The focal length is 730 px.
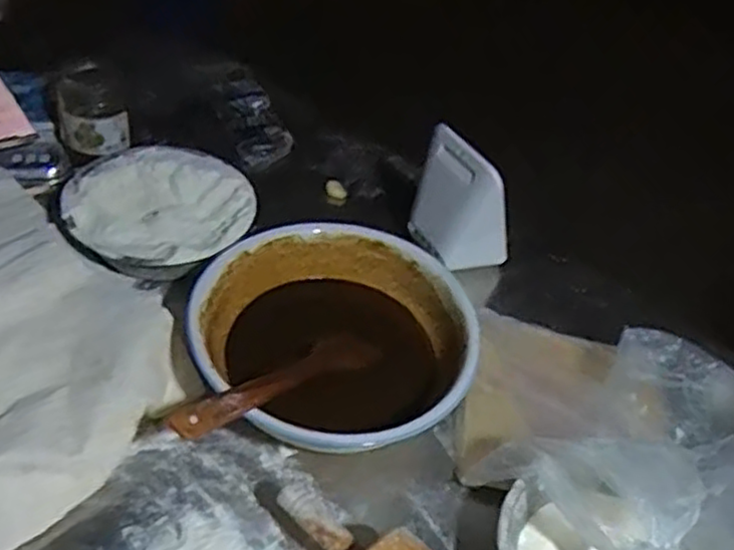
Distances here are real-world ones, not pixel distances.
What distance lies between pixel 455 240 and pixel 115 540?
431 millimetres

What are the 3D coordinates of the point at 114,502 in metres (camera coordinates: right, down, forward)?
(-0.202, 0.183, 0.589)

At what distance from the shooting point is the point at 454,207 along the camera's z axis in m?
0.767

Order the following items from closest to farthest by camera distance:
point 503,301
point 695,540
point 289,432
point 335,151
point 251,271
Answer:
point 695,540, point 289,432, point 251,271, point 503,301, point 335,151

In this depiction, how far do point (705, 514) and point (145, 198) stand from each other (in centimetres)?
58.6

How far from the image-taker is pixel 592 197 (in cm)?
90.4

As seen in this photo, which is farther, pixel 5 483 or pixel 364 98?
pixel 364 98

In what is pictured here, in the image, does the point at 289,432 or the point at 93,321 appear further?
the point at 93,321

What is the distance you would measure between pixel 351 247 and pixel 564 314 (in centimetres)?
27.4

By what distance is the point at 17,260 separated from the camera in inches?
27.09

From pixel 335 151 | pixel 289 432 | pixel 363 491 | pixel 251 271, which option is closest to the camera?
pixel 289 432

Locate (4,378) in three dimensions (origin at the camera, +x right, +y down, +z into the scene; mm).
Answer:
(-300, 86, 607)

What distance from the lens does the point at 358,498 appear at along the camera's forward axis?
617mm

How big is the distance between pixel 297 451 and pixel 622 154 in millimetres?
538

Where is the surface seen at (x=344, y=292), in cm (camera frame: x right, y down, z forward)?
(-2.2, 1.8, 73.4)

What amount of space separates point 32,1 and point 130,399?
0.592m

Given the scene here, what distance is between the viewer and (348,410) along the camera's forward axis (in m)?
0.628

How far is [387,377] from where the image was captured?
65.9cm

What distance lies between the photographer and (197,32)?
969mm

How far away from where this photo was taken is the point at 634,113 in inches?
34.31

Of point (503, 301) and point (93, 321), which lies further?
point (503, 301)

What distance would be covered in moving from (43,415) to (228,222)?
26.5cm

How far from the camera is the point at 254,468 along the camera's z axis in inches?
24.56
